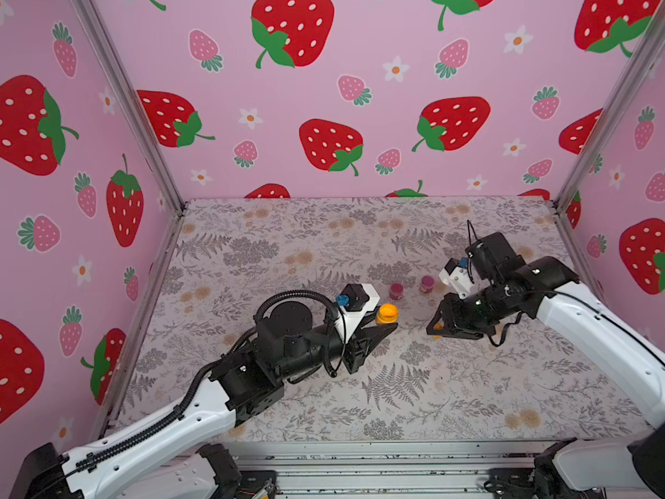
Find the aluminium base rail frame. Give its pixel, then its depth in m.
(434, 497), 0.755 m
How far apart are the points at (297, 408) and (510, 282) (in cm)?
53.1
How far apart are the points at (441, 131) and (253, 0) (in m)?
0.55
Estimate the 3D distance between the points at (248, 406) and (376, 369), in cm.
43.6
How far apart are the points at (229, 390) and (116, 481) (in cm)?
14.6
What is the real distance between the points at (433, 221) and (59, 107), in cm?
93.4
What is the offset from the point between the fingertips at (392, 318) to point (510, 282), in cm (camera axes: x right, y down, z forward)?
15.6, -6.9, -9.8
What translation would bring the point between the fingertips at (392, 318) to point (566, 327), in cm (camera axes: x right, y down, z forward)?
21.0, -1.5, -14.6
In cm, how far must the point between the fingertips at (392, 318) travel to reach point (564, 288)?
26.0
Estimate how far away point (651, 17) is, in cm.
86.2
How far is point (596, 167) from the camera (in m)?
1.11
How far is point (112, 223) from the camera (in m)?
0.94
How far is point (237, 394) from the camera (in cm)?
52.4
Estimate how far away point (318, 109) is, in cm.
103.8
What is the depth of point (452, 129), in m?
1.09
